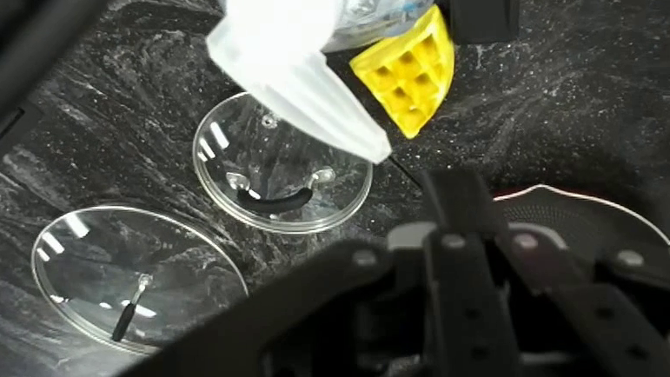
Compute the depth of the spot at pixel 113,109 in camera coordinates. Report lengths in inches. 24 in.
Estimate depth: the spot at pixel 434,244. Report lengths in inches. 5 in.
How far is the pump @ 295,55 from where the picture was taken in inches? 8 in.
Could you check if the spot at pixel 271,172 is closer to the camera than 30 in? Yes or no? Yes.
